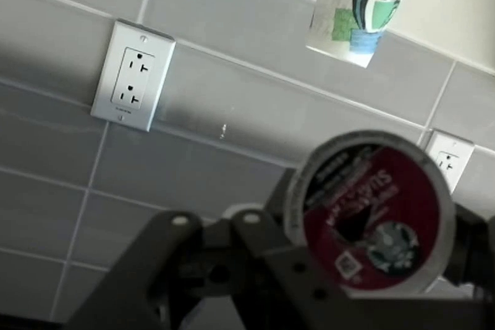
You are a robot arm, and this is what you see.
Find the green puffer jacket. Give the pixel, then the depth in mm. Not in this picture
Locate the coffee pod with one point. (397, 195)
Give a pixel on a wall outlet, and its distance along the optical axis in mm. (133, 75), 526 mm
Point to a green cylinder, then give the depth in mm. Not in this picture
